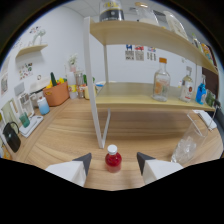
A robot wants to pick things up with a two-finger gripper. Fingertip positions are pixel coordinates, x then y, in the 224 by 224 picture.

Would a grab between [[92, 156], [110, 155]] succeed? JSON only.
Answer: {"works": false, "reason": "finger_hits_object"}

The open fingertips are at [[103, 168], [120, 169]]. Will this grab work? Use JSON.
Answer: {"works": false, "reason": "misses"}

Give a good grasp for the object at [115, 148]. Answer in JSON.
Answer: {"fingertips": [[103, 157], [122, 155]]}

